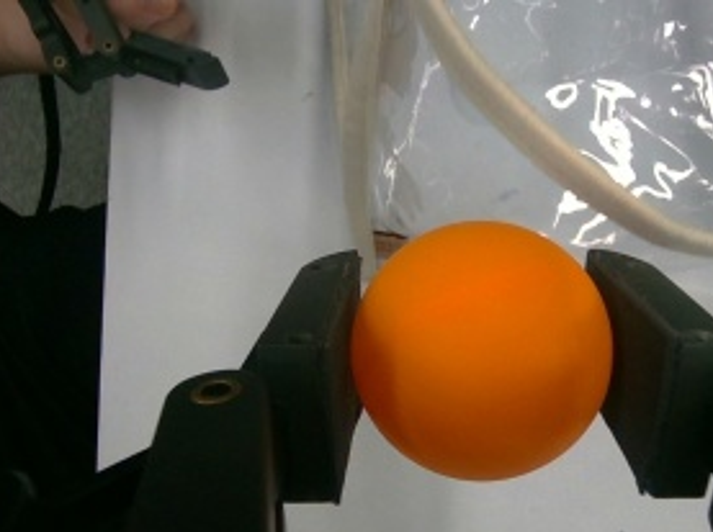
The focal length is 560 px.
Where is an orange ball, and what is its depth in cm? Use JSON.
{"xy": [482, 340], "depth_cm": 8.5}
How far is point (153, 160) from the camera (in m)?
0.353
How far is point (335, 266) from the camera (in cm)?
10.6
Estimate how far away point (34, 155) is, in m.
1.159
